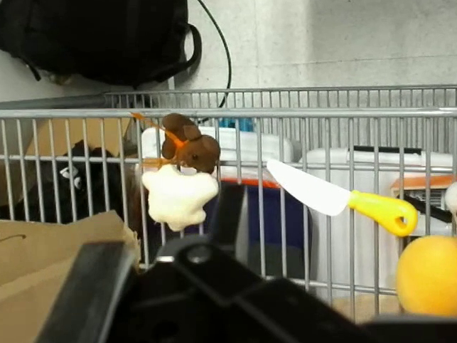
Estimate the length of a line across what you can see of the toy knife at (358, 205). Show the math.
True size ≈ 12.0 cm
Edge pixels: (276, 179), (415, 223)
Size in pixels = √((415 - 276)² + (223 - 179)²) = 146 px
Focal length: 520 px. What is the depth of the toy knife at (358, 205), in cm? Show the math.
Distance = focal length · true size / size in pixels = 520 · 12.0 / 146 = 42.7 cm
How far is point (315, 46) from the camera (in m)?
1.152
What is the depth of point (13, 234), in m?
0.482
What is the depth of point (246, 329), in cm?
9.5
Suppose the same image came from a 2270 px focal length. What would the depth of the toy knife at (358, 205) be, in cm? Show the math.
Distance = focal length · true size / size in pixels = 2270 · 12.0 / 146 = 186.6 cm
